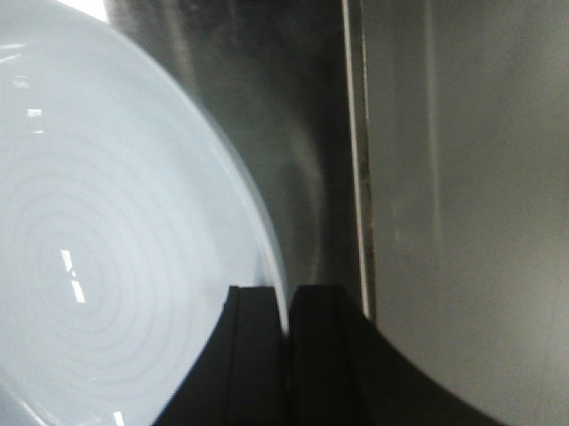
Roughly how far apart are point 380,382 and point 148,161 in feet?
0.38

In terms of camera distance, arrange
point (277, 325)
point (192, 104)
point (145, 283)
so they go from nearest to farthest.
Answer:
point (277, 325)
point (192, 104)
point (145, 283)

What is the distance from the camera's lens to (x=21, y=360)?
0.603 feet

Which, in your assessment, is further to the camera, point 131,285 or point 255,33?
point 131,285

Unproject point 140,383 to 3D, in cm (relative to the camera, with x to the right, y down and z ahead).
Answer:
(-5.5, 7.3, 17.0)

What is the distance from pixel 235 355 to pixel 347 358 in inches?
0.88

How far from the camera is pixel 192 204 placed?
0.516ft

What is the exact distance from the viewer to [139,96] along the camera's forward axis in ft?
0.47

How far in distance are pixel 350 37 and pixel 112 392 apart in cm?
16.0

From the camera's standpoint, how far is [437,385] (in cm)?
7.3

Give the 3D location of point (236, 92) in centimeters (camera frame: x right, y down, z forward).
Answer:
(-1.7, -3.6, 15.3)

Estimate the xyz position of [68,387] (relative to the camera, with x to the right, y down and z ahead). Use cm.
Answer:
(-8.7, 7.8, 17.9)

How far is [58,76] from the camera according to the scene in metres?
0.16

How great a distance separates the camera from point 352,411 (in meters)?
0.07

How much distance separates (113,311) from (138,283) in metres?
0.02

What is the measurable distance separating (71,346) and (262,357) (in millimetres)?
128

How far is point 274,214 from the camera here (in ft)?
0.52

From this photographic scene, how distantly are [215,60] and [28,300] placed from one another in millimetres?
125

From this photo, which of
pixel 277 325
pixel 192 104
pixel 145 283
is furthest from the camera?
pixel 145 283

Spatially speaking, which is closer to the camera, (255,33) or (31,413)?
(255,33)

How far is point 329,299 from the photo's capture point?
0.10m

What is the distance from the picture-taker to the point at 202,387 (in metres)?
0.08

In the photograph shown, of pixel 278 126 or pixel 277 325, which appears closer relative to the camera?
pixel 277 325
